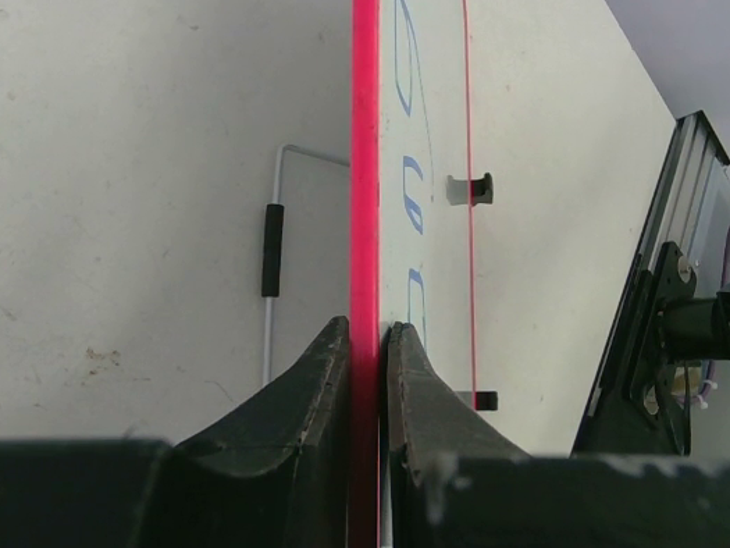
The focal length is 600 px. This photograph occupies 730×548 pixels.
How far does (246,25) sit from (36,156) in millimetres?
144

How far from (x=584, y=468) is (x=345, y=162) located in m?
0.37

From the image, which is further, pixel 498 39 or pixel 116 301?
pixel 498 39

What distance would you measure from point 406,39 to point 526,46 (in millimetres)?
398

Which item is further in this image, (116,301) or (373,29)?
(116,301)

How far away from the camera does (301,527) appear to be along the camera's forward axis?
0.201 ft

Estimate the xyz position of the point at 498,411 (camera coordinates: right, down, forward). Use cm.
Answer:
(10.1, 10.3, 45.1)

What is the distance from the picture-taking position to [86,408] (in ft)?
0.93

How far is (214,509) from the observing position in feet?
0.15

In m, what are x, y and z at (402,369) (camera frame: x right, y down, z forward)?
(0.007, 0.017, 0.107)

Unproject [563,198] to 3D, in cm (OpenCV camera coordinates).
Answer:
(18.0, -6.8, 53.3)

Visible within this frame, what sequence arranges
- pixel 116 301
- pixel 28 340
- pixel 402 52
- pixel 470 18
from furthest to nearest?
1. pixel 470 18
2. pixel 116 301
3. pixel 28 340
4. pixel 402 52

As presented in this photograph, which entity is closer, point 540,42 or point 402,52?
point 402,52

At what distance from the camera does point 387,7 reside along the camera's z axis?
146 millimetres

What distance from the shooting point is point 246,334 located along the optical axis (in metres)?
0.33

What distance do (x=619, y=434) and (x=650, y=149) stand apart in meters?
0.32

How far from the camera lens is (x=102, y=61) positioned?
30.3cm

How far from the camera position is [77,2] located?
299 millimetres

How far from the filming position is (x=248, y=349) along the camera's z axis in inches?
13.15

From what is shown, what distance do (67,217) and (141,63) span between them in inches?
3.58

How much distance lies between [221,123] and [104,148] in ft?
0.22

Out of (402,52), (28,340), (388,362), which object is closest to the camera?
(388,362)

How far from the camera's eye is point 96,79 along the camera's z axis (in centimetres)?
30.1
